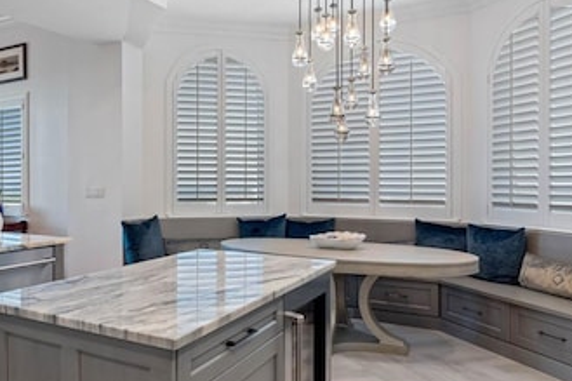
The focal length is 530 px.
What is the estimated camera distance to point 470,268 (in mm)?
3978

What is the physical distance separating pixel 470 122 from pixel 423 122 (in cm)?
40

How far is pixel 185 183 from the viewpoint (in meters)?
5.57

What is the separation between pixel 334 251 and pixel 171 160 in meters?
2.16

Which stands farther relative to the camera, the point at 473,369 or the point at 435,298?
the point at 435,298

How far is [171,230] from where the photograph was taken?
5340mm

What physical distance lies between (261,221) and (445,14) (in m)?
2.68

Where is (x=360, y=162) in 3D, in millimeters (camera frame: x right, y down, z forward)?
(727, -296, 5693)

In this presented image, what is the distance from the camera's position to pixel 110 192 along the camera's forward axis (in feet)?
16.0

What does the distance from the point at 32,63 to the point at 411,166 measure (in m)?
4.11

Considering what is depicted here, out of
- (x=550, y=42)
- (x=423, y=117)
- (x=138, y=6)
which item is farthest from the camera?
(x=423, y=117)

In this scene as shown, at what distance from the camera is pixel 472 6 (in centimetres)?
521

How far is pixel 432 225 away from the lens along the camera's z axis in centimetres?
521

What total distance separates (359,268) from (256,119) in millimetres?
2505

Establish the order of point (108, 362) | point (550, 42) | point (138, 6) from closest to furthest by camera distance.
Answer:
point (108, 362) → point (138, 6) → point (550, 42)

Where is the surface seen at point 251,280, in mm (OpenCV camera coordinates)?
(-153, 366, 2176)

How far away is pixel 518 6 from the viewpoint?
480 cm

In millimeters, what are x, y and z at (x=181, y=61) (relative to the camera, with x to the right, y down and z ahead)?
(-1126, -1385, 5494)

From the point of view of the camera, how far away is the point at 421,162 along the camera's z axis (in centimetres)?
547

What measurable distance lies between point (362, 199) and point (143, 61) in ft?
8.78

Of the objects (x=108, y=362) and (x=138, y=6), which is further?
(x=138, y=6)

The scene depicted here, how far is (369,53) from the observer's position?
562 centimetres

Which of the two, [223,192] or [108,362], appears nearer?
[108,362]
